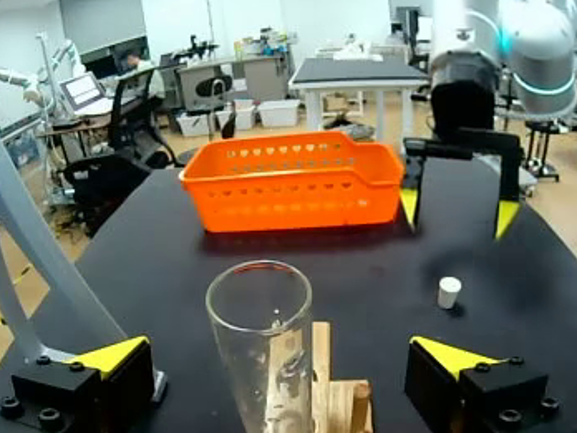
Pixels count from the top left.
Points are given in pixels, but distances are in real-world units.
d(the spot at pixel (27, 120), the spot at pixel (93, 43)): 316 centimetres
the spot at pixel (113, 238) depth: 49 centimetres
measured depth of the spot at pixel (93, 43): 476 centimetres
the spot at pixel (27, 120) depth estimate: 251 centimetres
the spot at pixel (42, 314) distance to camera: 35 centimetres
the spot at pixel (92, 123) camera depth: 161 centimetres
